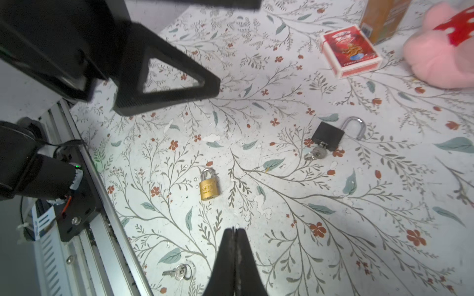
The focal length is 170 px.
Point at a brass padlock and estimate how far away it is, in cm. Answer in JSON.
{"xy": [208, 186], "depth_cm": 23.2}
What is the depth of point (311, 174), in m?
0.214
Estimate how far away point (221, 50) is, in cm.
38.1
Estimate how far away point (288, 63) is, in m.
0.310
